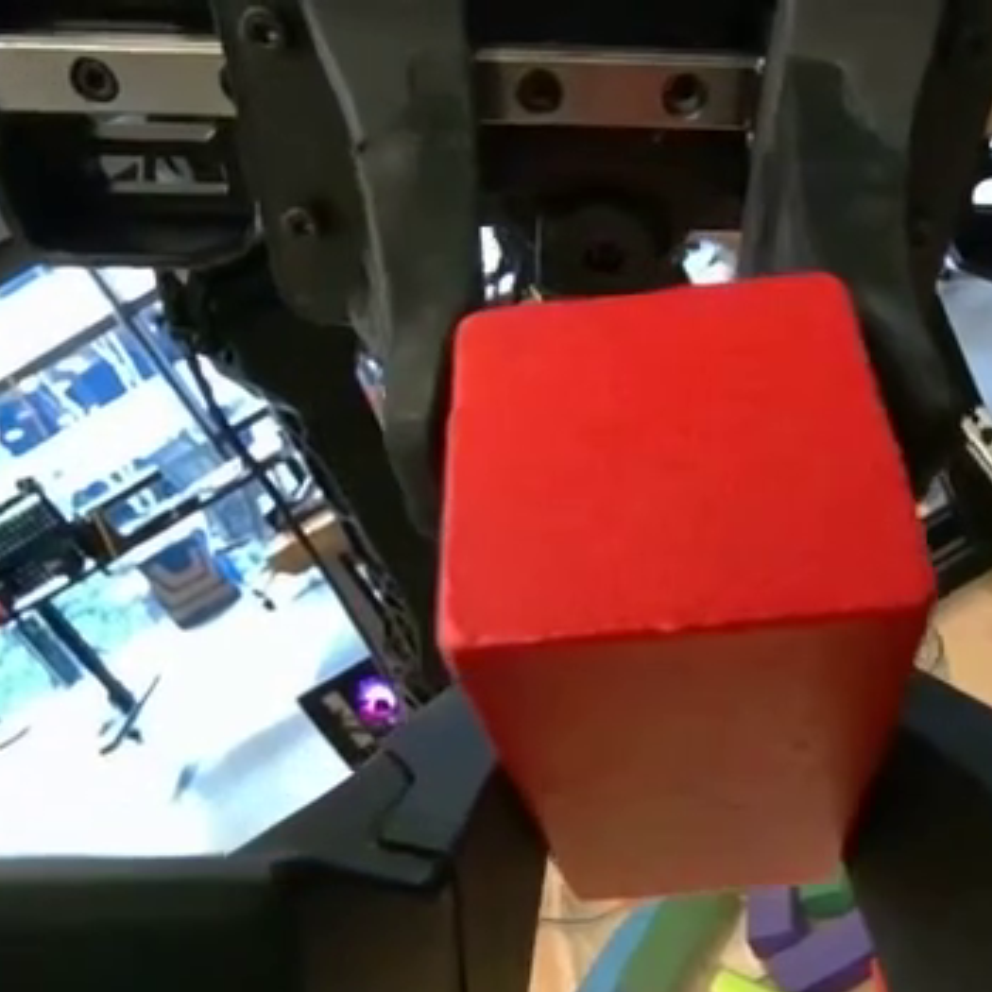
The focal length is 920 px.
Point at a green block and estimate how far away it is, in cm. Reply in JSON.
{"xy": [695, 919], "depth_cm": 45.9}
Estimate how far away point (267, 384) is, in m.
0.46
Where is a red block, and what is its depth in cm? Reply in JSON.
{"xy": [690, 571], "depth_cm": 5.9}
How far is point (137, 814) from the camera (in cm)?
346.1
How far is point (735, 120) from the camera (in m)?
0.13
